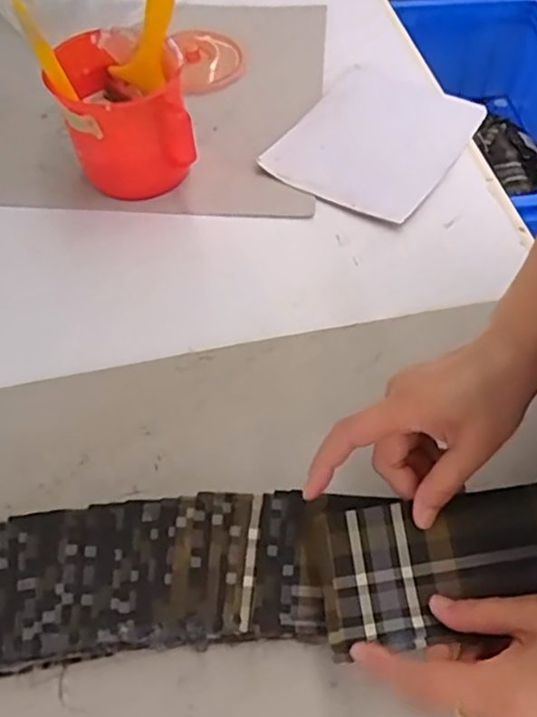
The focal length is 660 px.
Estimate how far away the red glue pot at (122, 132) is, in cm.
60.7
